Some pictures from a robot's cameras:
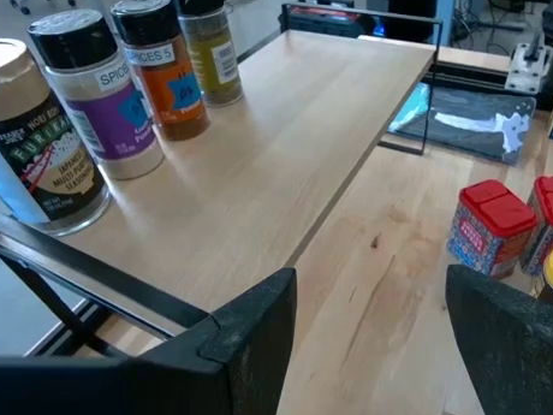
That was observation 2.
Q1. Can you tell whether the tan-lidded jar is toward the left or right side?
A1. Left

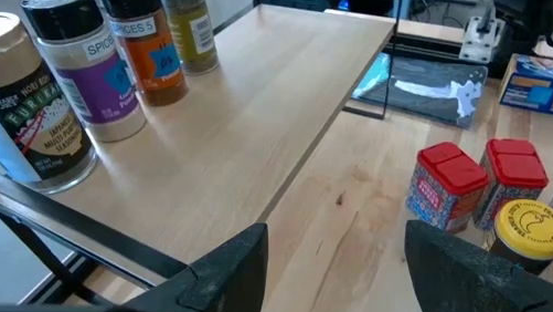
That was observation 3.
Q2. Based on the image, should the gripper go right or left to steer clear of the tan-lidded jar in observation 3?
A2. Right

